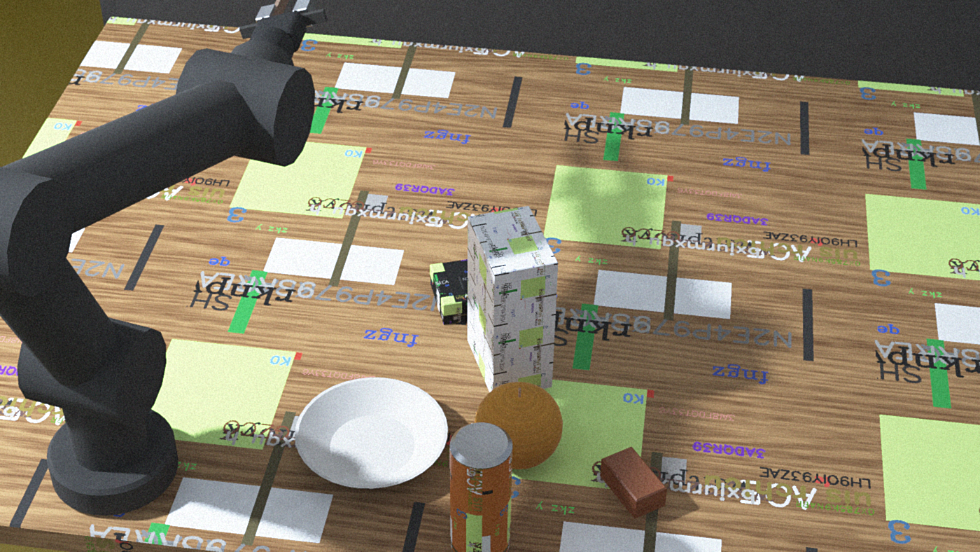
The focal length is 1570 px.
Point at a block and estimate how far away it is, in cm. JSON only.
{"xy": [633, 482], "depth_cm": 143.0}
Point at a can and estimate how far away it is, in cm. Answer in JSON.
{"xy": [480, 488], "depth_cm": 131.8}
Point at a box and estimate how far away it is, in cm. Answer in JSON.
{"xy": [511, 298], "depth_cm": 146.4}
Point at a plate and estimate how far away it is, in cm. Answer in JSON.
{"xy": [371, 433], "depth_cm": 150.4}
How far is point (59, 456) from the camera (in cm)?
143.5
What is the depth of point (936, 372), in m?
1.581
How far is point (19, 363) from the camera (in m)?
1.350
